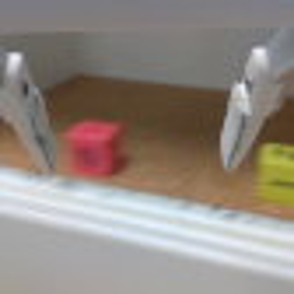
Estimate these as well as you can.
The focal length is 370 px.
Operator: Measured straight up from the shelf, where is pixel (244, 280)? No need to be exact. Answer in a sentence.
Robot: Relative to the shelf, the height of pixel (244, 280) is 8 cm.
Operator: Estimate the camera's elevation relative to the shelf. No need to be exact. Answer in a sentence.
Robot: The lens's height over the shelf is 19 cm.
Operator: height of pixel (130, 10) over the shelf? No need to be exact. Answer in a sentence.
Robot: Pixel (130, 10) is 16 cm above the shelf.
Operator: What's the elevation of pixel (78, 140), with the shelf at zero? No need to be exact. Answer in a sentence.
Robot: Pixel (78, 140) is 4 cm above the shelf.
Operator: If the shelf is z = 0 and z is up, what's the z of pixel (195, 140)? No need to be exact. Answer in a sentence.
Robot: Measured up from the shelf, pixel (195, 140) is at 0 cm.
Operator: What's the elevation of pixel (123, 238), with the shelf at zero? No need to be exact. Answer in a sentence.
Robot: Relative to the shelf, the height of pixel (123, 238) is 9 cm.
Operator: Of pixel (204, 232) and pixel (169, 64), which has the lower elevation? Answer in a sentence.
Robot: The one that's lower is pixel (169, 64).
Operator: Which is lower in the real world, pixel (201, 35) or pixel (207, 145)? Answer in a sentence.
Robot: Of pixel (201, 35) and pixel (207, 145), pixel (207, 145) is lower.
